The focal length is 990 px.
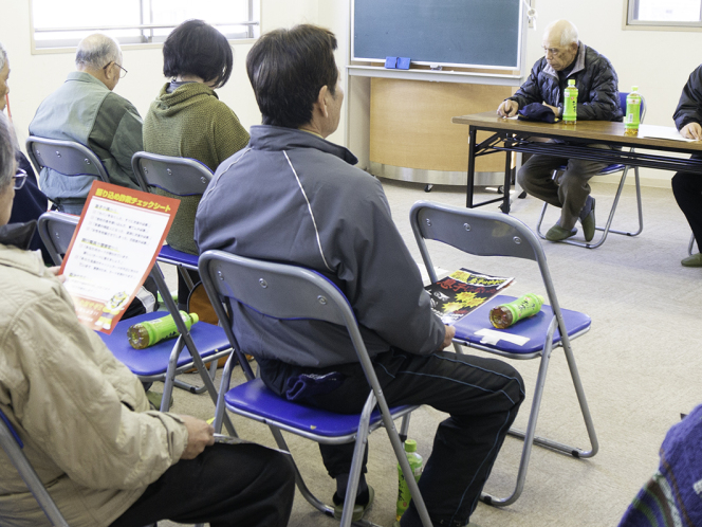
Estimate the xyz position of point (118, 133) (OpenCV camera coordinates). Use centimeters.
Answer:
(-81, -45, 351)

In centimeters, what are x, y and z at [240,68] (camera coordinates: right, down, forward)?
(-74, -132, 670)

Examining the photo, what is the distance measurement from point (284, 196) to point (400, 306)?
33 cm

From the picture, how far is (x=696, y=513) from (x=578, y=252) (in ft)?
14.5

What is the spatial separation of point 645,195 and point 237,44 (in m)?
3.02

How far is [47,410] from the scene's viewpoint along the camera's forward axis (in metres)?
1.49

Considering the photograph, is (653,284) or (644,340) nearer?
(644,340)

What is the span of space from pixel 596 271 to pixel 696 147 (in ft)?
2.67

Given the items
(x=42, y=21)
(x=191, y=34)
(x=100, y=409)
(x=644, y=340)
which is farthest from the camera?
(x=42, y=21)

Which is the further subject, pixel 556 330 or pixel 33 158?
pixel 33 158

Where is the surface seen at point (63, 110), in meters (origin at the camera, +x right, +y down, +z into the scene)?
(-1.01, -0.54, 3.56)

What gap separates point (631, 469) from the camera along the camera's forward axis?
9.19 ft

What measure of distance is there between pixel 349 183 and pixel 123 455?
0.73 metres

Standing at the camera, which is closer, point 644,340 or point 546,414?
point 546,414

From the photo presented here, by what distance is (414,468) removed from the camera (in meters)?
2.57

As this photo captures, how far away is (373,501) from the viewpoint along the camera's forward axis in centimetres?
264

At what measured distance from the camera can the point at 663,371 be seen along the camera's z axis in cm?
354

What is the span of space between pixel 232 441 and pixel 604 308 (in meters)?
2.78

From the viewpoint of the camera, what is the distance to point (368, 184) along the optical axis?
2.04 m

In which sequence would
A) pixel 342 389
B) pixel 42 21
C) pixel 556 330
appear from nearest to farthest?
1. pixel 342 389
2. pixel 556 330
3. pixel 42 21

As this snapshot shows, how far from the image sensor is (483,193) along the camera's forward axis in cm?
684

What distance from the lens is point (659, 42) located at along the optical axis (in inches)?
269

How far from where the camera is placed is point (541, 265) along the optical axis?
97.6 inches
